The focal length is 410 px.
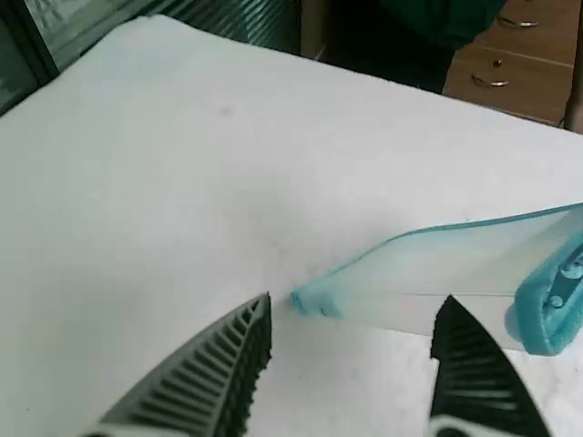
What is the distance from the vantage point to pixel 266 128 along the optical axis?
1.626ft

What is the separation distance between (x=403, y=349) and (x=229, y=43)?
19.09 inches

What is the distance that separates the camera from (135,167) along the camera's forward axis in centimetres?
45.5

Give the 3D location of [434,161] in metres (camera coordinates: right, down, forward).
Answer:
(0.161, -0.066, 0.466)

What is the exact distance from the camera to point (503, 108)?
134.9 centimetres

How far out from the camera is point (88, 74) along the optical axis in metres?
0.555

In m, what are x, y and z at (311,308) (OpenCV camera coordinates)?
(0.016, 0.076, 0.353)

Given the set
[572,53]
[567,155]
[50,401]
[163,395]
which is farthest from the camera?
[572,53]

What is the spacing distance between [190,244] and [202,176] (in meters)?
0.089

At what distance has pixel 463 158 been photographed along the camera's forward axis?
469 millimetres

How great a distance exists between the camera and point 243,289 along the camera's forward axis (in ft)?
1.204

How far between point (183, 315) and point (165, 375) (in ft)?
0.886

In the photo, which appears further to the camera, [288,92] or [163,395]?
[288,92]

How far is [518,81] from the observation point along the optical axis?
1.261 metres

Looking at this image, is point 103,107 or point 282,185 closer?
point 282,185

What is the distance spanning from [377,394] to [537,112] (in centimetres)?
132.9

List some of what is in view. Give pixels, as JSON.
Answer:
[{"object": "pouch", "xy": [456, 259]}]

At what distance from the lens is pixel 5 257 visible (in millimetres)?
384
